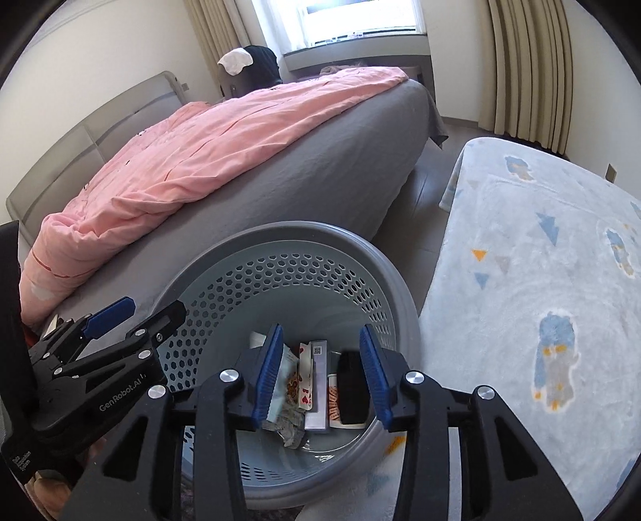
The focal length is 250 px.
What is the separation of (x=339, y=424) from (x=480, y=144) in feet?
1.698

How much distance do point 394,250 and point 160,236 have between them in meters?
0.757

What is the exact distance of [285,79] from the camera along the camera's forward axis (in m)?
1.931

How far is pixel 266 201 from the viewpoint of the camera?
33.1 centimetres

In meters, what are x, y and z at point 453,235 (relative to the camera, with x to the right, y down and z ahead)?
(0.130, -0.033, 0.217)

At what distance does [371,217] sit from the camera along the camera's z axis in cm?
56.1

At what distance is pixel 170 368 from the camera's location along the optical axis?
21.7 cm

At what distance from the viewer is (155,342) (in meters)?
0.116

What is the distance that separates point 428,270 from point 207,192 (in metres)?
0.710

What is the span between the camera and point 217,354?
29.7 cm

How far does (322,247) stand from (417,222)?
0.801m

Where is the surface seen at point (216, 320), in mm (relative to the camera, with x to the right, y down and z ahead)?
(-137, 67, 295)

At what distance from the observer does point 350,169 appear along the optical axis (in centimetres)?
44.6

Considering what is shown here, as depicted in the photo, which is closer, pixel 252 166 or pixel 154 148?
pixel 252 166

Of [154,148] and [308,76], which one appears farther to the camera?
[308,76]

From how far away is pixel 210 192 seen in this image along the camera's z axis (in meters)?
0.319

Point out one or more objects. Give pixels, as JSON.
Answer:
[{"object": "blue blanket", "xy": [533, 288]}]
